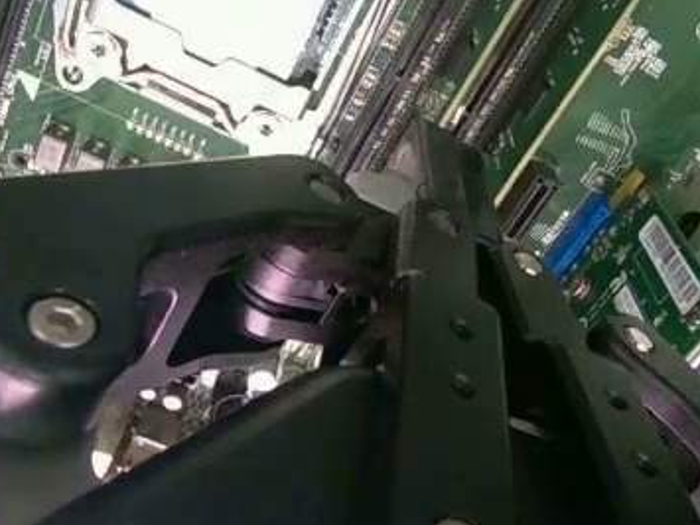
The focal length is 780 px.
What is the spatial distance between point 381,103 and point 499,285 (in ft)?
0.303

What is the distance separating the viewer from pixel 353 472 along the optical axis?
0.078 meters

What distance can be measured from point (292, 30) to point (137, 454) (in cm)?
14.5

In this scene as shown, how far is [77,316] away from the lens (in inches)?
2.99

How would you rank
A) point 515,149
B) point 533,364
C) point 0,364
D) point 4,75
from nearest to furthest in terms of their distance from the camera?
point 0,364 → point 533,364 → point 515,149 → point 4,75

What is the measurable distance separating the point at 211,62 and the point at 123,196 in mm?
110

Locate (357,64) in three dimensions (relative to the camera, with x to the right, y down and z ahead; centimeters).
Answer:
(0.2, -5.1, 19.8)

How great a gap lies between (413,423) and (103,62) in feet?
0.503

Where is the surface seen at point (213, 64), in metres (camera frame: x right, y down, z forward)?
(-0.034, -0.050, 0.197)

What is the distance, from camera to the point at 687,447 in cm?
11.0

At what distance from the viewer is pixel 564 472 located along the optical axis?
91 mm

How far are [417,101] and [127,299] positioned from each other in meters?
0.137

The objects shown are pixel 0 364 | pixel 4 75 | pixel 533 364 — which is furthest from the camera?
pixel 4 75

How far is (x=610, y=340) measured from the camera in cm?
12.2

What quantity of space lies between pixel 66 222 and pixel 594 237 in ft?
0.514

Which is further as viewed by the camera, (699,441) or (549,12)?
(549,12)

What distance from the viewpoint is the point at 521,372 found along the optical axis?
0.361ft

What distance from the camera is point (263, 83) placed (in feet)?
0.650

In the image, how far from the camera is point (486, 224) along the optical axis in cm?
13.9

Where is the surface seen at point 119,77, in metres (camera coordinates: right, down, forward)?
(-0.059, -0.048, 0.201)

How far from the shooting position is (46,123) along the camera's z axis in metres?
0.214

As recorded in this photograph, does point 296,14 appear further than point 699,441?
Yes

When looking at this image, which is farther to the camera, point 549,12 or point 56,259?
point 549,12
